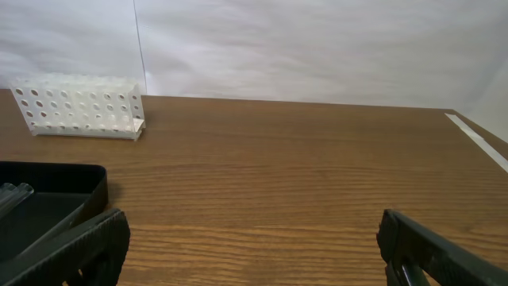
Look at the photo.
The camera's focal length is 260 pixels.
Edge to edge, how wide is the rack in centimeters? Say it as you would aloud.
ten centimetres
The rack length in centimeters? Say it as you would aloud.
nineteen centimetres
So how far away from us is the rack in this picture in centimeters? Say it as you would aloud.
forty-two centimetres
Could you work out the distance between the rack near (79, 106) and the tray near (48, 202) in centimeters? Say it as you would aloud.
seventeen centimetres
